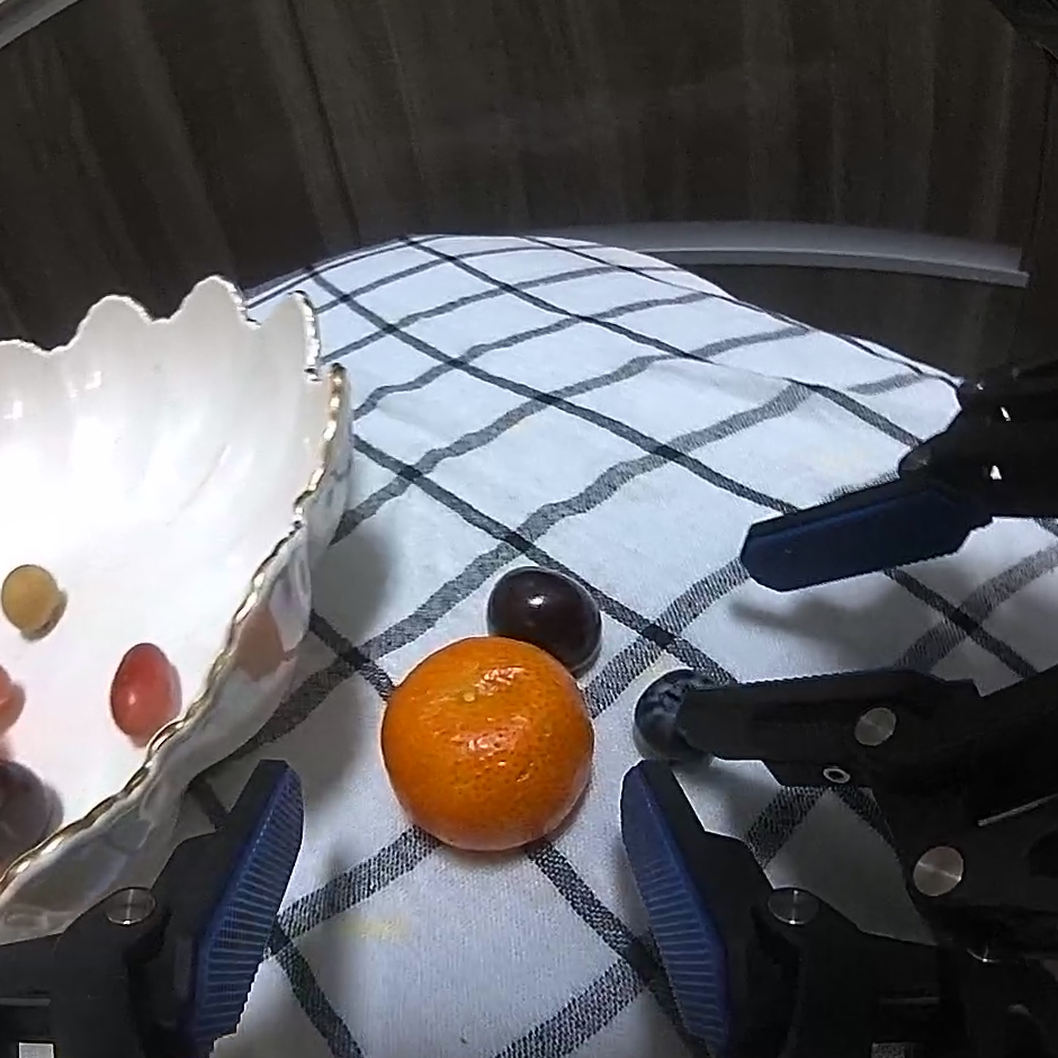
Query: Which way must the orange located at 485,733 move to reach the white scalloped bowl located at 167,463, left or right?
Result: left
Query: To get the orange located at 485,733 onto the checked cloth located at 460,1048, is the required image direction down or up?
Result: down
Query: Down or up: in the picture, where is the orange located at 485,733 compared with the white scalloped bowl located at 167,463?
Result: down
